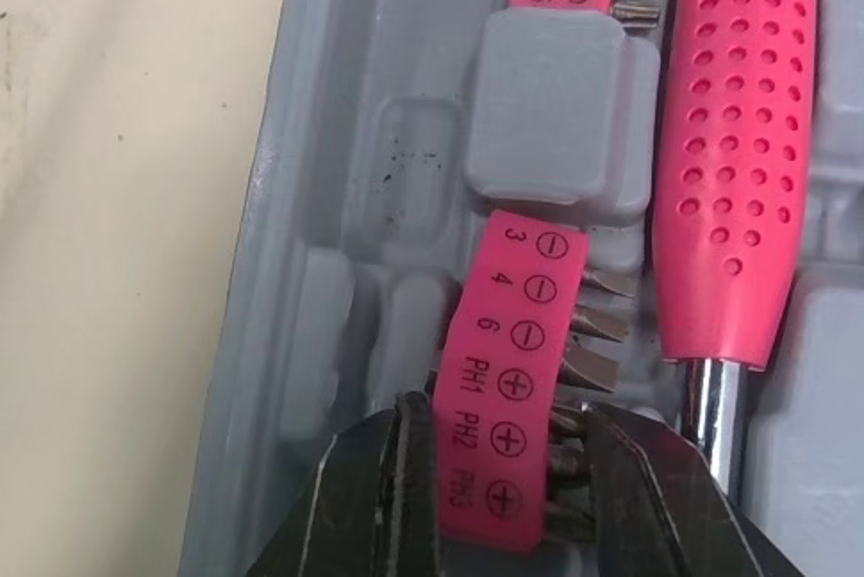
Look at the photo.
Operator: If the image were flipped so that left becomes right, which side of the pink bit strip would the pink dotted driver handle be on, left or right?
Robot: left
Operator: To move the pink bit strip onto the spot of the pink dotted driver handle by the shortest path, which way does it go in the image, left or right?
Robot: right
